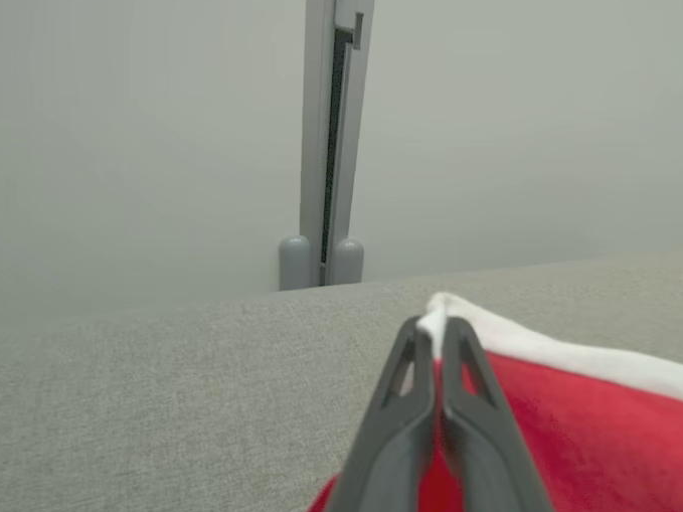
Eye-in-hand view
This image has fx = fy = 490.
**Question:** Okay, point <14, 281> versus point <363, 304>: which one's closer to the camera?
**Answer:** Point <363, 304>

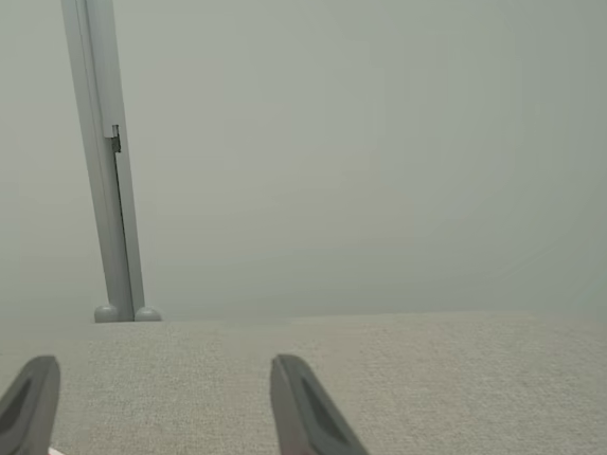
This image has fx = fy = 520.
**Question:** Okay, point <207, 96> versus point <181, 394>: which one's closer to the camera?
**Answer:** Point <181, 394>

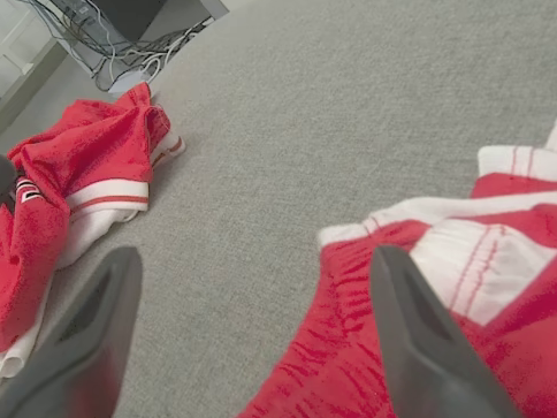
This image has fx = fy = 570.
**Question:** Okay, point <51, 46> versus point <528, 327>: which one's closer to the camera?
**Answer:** Point <528, 327>

